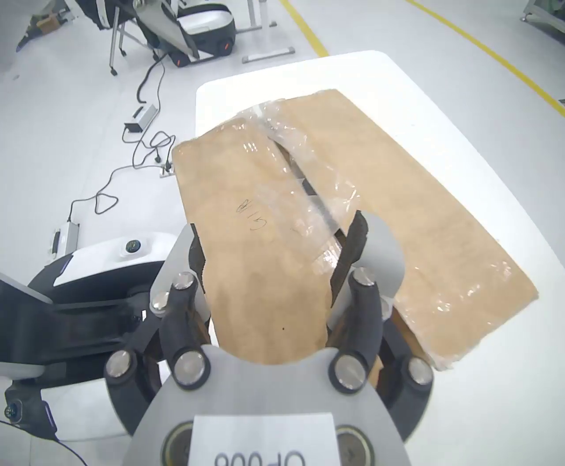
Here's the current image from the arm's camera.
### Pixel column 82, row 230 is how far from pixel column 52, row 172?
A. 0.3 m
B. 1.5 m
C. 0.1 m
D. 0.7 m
D

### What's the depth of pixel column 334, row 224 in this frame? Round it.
0.2 m

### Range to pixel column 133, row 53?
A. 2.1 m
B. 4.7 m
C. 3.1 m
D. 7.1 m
A

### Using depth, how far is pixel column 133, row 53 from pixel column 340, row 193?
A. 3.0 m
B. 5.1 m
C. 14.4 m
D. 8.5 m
A

